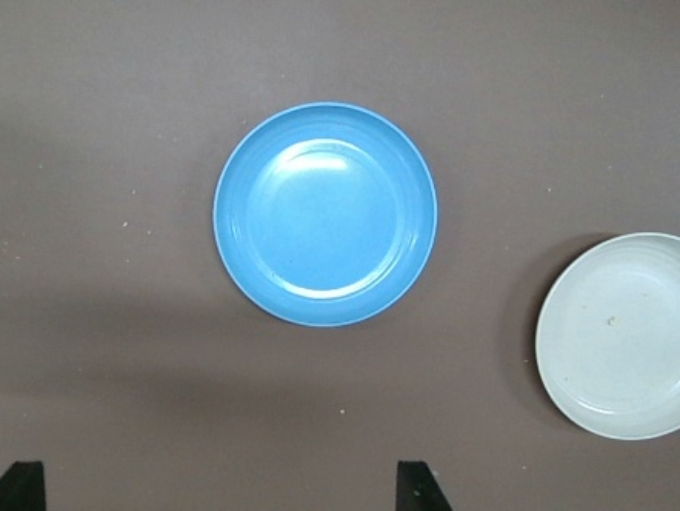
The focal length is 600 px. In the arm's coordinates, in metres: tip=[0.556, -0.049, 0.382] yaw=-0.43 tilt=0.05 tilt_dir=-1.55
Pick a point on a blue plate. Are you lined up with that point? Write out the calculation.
Blue plate: at (325, 199)
Spot straight below the gripper: (239, 261)
Offset right in the image ≈ 0.079 m
Offset up in the image ≈ 0.053 m
Image right, in the arm's axes = (cos(yaw), sin(yaw)) = (cos(-0.43), sin(-0.43)) = (0.909, -0.417)
Image up, in the arm's axes = (-sin(yaw), cos(yaw)) = (0.417, 0.909)
Move = offset right * image right + offset up * image up = 0.079 * (0.909, -0.417) + 0.053 * (0.417, 0.909) = (0.094, 0.015) m
Target = tip + move = (0.556, -0.049) + (0.094, 0.015) = (0.650, -0.034) m
Length of the move = sqrt(0.094^2 + 0.015^2) = 0.095 m
Lined up (within 0.02 m)? 0.095 >= 0.02, so no
